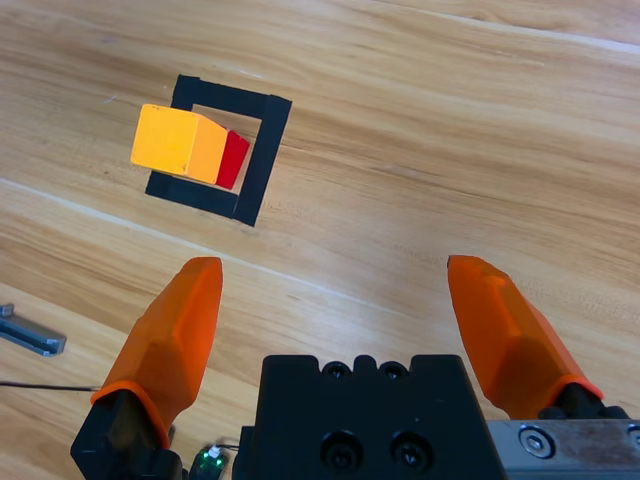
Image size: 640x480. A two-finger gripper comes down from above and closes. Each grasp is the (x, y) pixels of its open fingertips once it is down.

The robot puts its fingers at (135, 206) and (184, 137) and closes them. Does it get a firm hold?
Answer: No

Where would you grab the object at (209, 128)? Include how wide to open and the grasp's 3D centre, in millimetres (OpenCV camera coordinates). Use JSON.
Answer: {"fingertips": [[195, 209], [200, 96]], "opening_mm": 77, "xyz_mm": [-83, -65, 264]}

